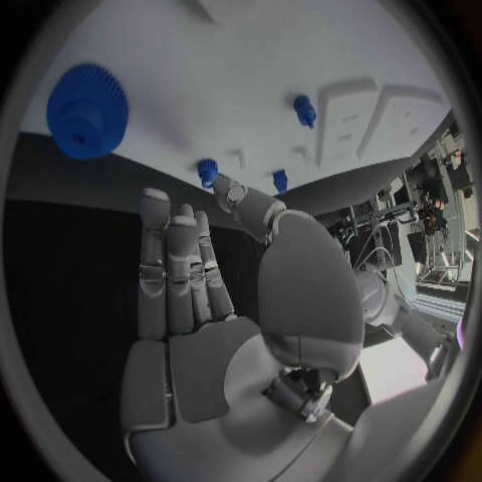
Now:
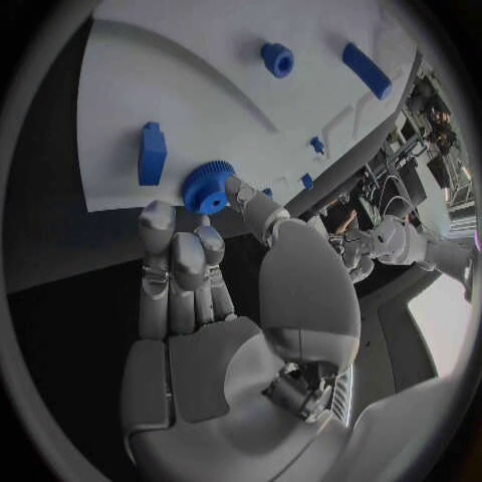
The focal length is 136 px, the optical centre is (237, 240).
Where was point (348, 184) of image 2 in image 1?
[327, 219]
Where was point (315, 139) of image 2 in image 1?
[303, 99]
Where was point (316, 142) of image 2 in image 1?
[304, 105]
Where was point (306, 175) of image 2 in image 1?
[281, 172]
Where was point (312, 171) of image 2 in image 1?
[291, 171]
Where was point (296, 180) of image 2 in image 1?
[265, 173]
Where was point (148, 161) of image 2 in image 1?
moved
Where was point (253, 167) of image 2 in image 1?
[172, 99]
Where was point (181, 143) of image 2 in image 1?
out of view
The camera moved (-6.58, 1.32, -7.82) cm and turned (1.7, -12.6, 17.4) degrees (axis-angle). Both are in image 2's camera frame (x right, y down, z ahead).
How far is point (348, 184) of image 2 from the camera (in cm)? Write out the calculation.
In image 1: (327, 219)
Lens distortion: too large to triangulate
Depth ~ 103.5 cm
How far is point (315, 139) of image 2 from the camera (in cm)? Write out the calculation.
In image 1: (303, 99)
Lens distortion: too large to triangulate
Depth ~ 14.5 cm
